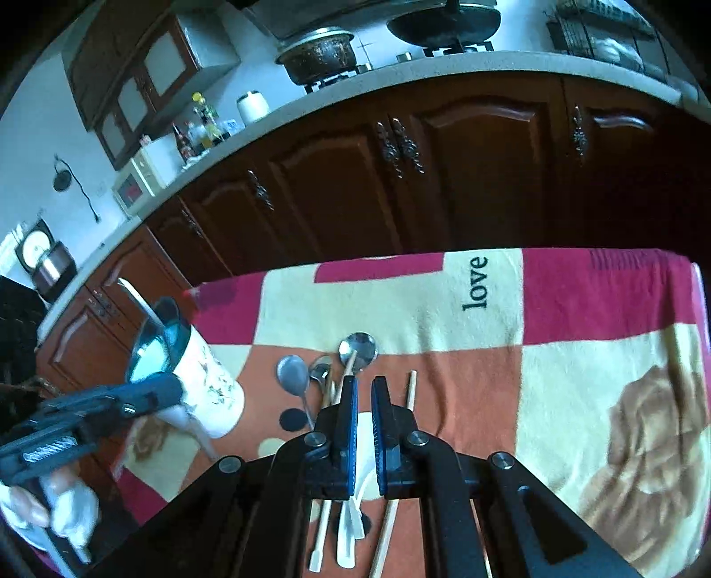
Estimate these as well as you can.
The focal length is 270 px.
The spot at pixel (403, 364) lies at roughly 27.0 centimeters from the camera.
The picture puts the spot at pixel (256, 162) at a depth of 64.5 centimeters.
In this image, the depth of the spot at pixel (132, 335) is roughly 95.1 centimeters.
